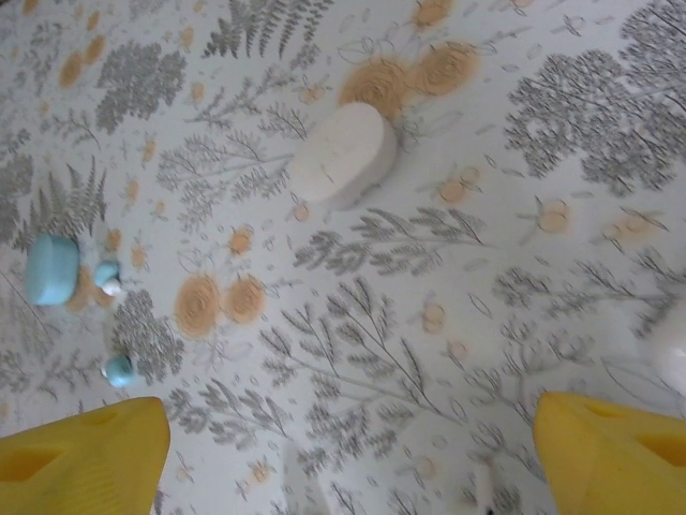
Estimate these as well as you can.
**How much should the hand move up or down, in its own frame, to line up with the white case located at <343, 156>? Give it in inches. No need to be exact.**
1 in up

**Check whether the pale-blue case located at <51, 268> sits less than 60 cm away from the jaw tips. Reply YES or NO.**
YES

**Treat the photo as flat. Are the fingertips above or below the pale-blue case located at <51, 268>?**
below

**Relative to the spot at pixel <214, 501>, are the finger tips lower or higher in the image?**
higher

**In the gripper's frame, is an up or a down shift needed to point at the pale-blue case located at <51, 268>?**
down

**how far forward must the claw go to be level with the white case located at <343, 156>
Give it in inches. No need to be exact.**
6 in

